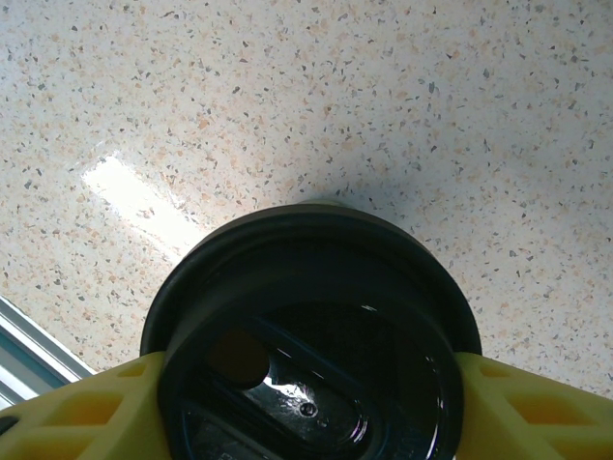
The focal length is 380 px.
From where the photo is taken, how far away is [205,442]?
8.5 cm

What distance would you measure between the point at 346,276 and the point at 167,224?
15.9 centimetres

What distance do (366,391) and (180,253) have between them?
0.156m

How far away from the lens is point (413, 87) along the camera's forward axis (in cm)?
18.5

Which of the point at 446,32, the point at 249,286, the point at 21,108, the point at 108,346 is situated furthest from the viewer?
the point at 108,346

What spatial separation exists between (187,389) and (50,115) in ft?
0.619

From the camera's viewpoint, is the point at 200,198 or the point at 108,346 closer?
the point at 200,198

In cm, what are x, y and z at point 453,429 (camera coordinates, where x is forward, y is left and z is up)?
(8.3, -3.3, -4.4)

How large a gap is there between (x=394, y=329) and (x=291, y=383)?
0.087 ft

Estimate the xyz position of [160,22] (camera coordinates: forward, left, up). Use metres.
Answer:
(0.186, 0.072, 0.102)

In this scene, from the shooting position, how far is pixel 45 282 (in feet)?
0.729

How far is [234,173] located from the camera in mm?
201

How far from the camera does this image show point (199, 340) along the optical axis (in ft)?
0.243

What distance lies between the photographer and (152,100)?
0.195 meters

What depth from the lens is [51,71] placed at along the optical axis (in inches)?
7.66

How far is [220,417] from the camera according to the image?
84mm

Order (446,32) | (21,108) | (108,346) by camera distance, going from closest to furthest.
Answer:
1. (446,32)
2. (21,108)
3. (108,346)

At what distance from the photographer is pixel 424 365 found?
0.080 m

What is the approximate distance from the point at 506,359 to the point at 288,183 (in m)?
0.160

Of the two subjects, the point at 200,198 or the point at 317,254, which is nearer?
the point at 317,254

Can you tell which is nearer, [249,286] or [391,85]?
[249,286]

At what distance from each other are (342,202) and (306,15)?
0.092 metres

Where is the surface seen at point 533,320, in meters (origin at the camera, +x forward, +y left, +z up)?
(0.208, -0.127, -0.051)
